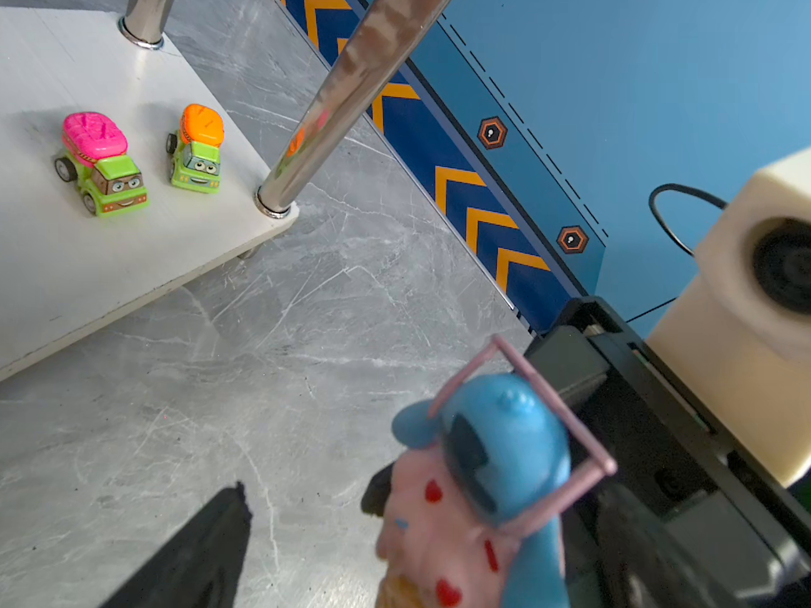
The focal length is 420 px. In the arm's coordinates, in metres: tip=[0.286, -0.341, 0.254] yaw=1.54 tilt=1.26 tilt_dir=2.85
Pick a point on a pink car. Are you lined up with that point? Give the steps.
Pink car: at (102, 162)
Spot straight below the gripper: (418, 513)
Error right in the image ≈ -0.111 m
Error up in the image ≈ 0.174 m
Image right, in the arm's axes = (cos(yaw), sin(yaw)) = (cos(1.54), sin(1.54)) = (0.031, 1.000)
Image up, in the arm's axes = (-sin(yaw), cos(yaw)) = (-1.000, 0.031)
Move = error right × image right + error up × image up = -0.111 × (0.031, 1.000) + 0.174 × (-1.000, 0.031) = (-0.177, -0.106) m
Goal = tip + move = (0.286, -0.341) + (-0.177, -0.106) = (0.109, -0.447) m
Distance to move = √((-0.177)² + (-0.106)²) = 0.206 m
Lined up (within 0.02 m)? 0.206 ≥ 0.02, so no
